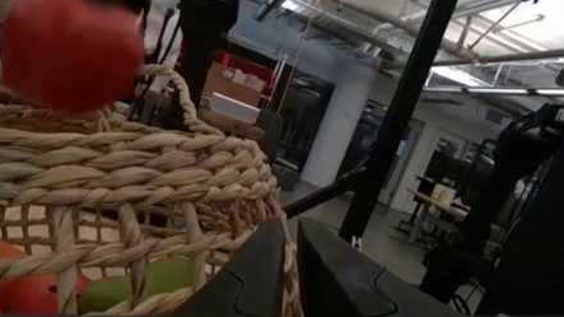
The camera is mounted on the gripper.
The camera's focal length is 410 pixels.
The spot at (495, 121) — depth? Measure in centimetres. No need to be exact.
about 531 cm

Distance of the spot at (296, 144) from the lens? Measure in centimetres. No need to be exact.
about 532 cm

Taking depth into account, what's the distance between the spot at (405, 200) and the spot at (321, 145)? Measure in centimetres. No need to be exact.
about 127 cm

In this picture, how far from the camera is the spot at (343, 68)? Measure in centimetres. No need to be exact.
about 537 cm

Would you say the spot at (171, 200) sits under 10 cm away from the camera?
no

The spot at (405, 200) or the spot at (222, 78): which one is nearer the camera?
the spot at (222, 78)

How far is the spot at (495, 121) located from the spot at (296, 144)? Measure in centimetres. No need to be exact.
about 252 cm

